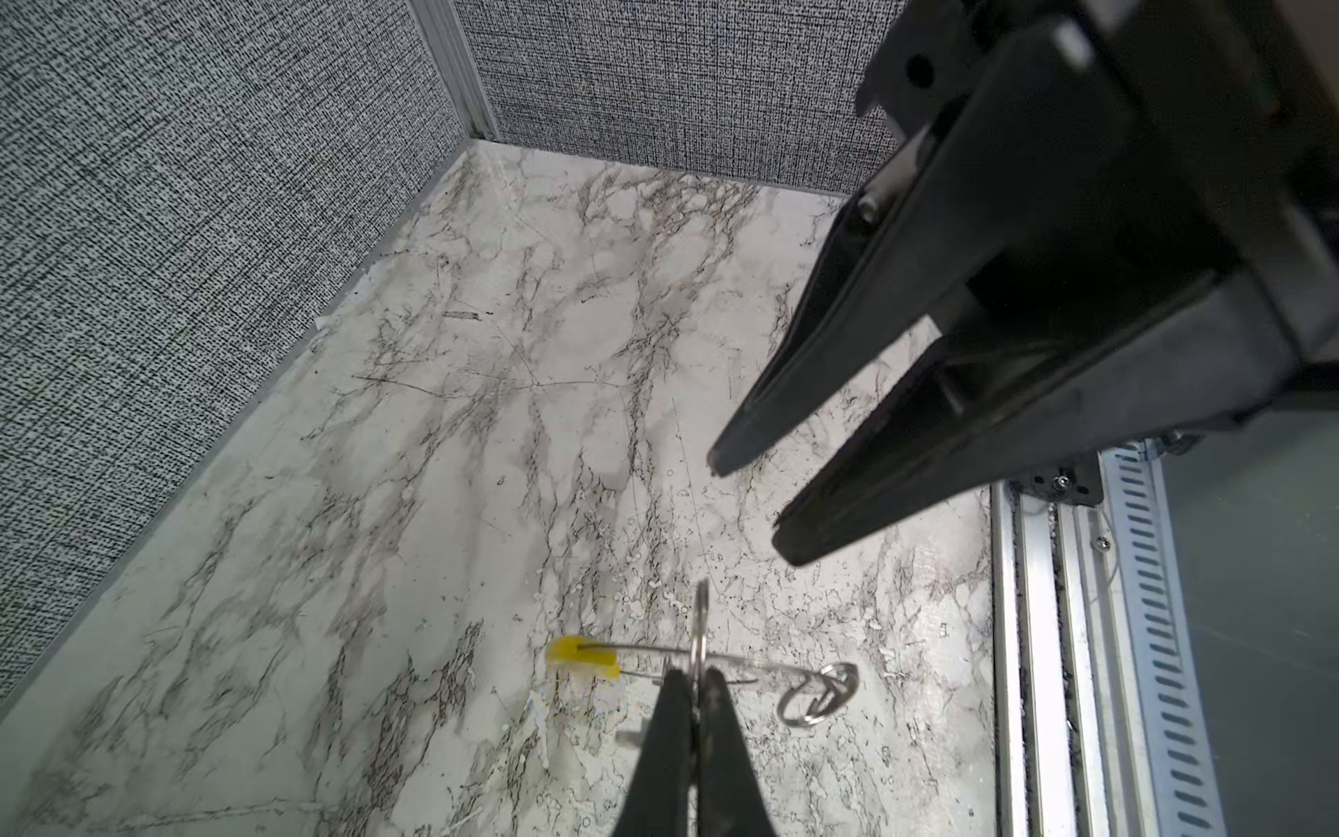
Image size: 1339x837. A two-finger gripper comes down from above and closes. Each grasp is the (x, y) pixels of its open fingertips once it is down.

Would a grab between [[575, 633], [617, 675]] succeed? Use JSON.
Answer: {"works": false, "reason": "slips"}

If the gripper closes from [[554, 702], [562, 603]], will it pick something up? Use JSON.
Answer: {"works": true}

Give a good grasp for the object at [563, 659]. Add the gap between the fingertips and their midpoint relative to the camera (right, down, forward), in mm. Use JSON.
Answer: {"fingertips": [[591, 688], [600, 621]], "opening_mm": 44, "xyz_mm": [-71, 158, 354]}

